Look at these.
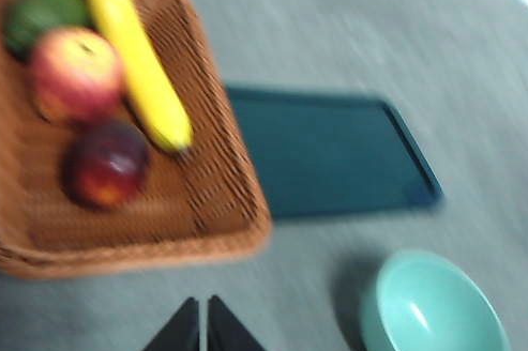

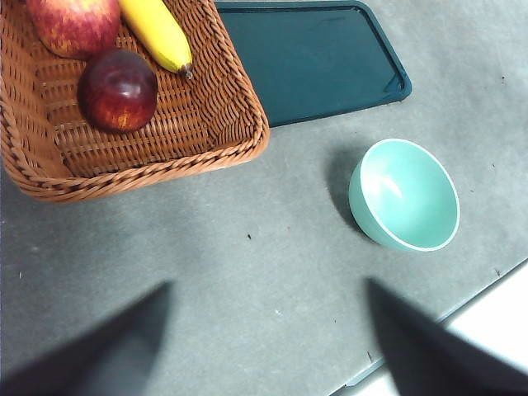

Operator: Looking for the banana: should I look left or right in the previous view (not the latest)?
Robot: left
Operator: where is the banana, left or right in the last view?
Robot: left
